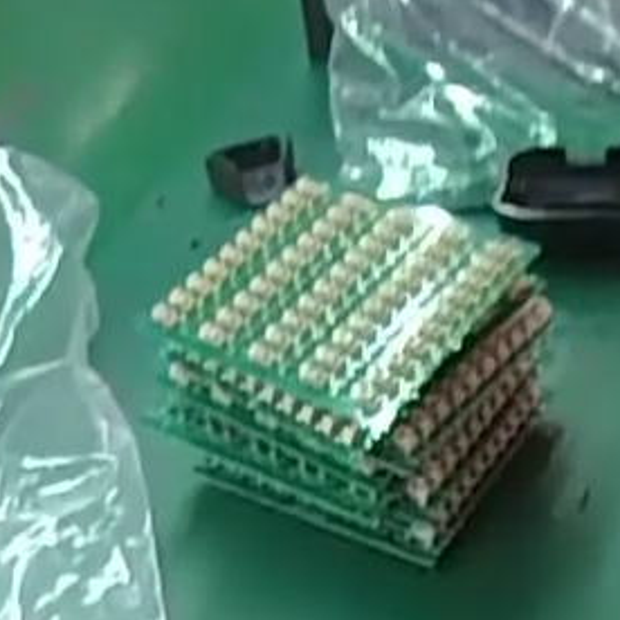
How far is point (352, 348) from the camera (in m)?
0.383
